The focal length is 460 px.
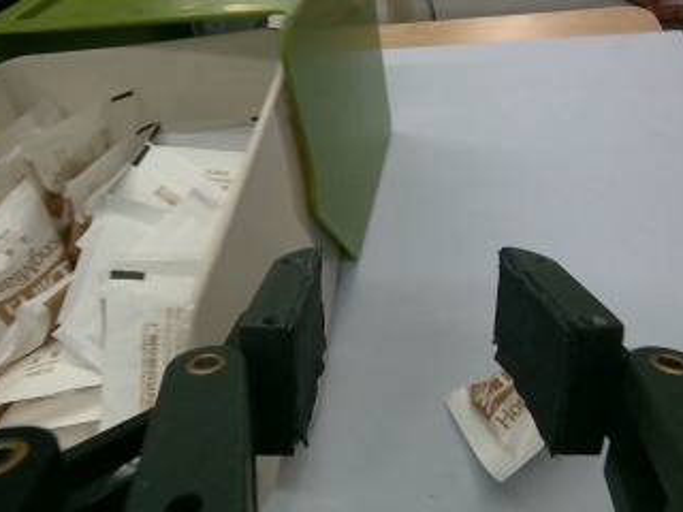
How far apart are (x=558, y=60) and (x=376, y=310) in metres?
0.254

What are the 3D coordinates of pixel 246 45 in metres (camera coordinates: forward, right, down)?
(0.181, -0.036, -0.081)

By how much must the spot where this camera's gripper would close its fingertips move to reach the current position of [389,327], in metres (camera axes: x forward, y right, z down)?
(0.106, 0.007, 0.025)

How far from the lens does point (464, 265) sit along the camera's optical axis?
0.232m

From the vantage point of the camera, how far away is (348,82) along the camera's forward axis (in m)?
0.215

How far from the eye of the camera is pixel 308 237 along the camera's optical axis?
0.182 m

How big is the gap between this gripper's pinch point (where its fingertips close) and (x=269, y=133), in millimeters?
65

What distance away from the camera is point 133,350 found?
0.491 ft

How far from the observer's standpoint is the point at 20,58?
0.654ft

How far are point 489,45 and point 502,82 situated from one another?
57 millimetres

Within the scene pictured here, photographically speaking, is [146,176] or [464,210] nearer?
[146,176]

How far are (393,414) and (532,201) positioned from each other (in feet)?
0.465

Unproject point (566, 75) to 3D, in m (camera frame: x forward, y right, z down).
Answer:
(0.324, 0.163, -0.131)

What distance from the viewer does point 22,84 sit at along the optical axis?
20.4 cm

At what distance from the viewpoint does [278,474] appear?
184 millimetres

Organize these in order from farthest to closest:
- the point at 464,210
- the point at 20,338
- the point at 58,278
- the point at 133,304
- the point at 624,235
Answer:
the point at 464,210 → the point at 624,235 → the point at 58,278 → the point at 20,338 → the point at 133,304

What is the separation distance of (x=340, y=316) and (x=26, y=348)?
0.126m

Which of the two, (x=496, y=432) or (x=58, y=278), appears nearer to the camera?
(x=496, y=432)

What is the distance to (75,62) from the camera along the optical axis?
198 millimetres

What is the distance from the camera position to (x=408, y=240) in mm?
250

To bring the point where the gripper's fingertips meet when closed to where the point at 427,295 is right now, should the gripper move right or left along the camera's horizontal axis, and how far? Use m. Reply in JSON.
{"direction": "right", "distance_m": 0.026}

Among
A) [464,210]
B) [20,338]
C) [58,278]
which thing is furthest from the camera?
[464,210]

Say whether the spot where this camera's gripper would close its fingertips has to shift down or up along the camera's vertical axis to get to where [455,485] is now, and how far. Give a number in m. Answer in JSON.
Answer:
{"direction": "down", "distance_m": 0.076}

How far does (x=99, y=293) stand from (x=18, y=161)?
8.1 cm

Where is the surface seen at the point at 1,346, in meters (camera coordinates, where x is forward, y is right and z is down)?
(0.177, -0.125, 0.033)

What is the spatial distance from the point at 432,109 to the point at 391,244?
12.8cm

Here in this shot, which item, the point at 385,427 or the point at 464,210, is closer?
the point at 385,427
